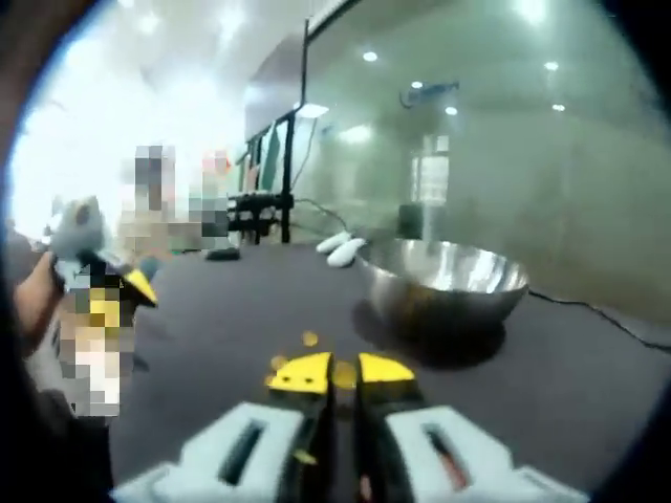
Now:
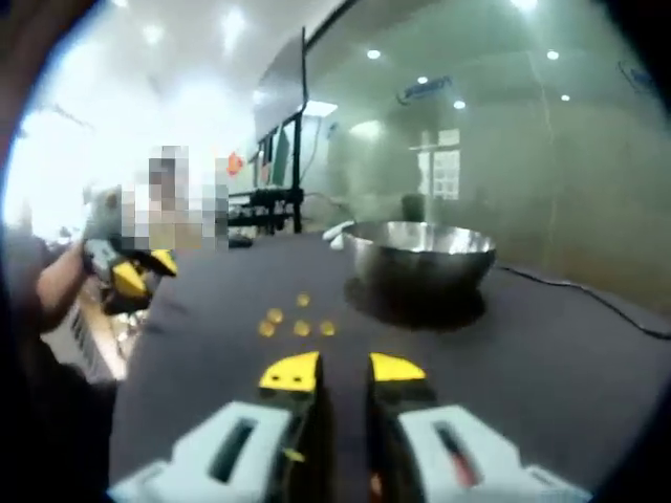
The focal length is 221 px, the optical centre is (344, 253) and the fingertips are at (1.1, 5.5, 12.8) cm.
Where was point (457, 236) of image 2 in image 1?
[478, 259]
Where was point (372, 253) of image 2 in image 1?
[396, 288]
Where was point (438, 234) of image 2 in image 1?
[459, 258]
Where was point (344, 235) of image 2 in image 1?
[357, 259]
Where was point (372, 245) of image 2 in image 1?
[397, 280]
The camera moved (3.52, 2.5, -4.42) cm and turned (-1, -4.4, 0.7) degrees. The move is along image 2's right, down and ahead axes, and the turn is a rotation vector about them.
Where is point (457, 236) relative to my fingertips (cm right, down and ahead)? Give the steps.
Same point in image 1: (478, 259)
Lens distortion: too large to triangulate
Estimated depth ≈ 31.3 cm
Right of the camera ≈ 17.7 cm
Down from the camera ≈ -2.7 cm
From the fingertips = (right, down, depth) − fingertips = (17.7, -2.7, 31.3) − (1.1, 5.5, 12.8) = (16.6, -8.2, 18.5) cm
Between the fingers? no
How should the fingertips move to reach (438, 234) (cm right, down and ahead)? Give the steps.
Same point in image 1: (459, 258)
Lens distortion: too large to triangulate
Estimated depth ≈ 33.7 cm
Right of the camera ≈ 15.4 cm
Down from the camera ≈ -3.1 cm
From the fingertips = (right, down, depth) − fingertips = (15.4, -3.1, 33.7) − (1.1, 5.5, 12.8) = (14.3, -8.6, 20.9) cm
Between the fingers? no
